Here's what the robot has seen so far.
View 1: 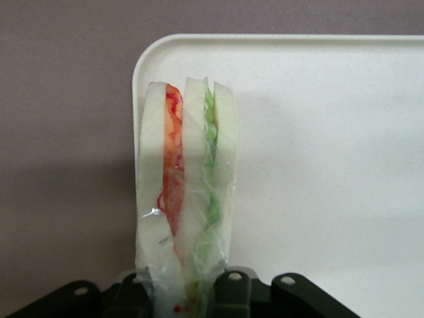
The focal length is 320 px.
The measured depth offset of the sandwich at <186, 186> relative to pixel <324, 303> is 3.6 cm.
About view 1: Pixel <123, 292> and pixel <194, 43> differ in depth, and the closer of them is pixel <123, 292>.
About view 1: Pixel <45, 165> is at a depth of 24.4 cm.
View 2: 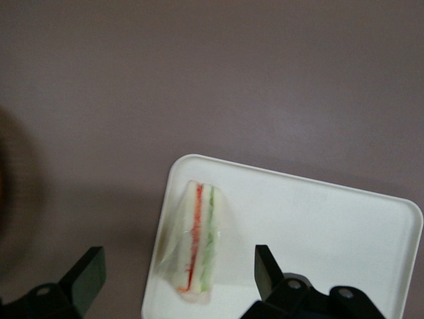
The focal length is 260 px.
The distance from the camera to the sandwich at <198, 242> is 36.9 cm.
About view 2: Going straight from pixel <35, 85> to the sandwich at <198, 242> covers 32.9 cm.
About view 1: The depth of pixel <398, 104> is 22.3 cm.
